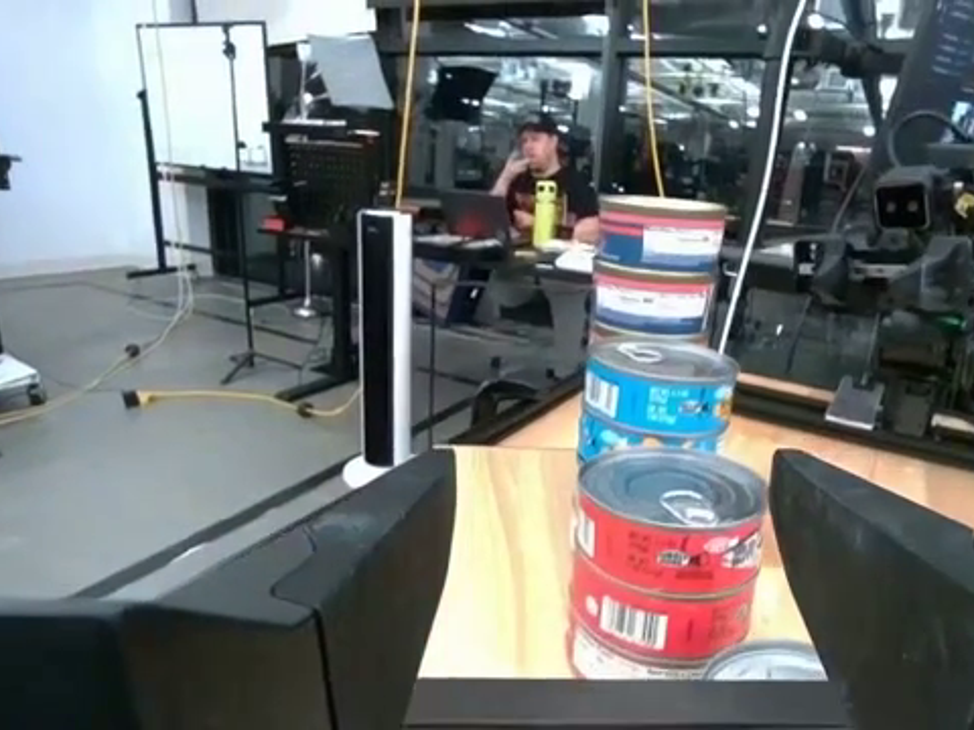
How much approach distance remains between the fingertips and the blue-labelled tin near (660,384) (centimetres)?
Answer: Around 22 centimetres to go.
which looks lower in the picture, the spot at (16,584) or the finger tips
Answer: In the picture, the spot at (16,584) appears lower than the finger tips.
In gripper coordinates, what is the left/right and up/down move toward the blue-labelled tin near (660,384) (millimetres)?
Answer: Go 46 millimetres right and 67 millimetres down.
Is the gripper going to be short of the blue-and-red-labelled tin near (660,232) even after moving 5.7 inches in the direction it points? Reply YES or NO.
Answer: YES
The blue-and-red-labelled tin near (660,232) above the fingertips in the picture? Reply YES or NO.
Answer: YES.
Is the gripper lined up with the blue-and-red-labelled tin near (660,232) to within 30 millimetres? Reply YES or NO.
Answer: NO
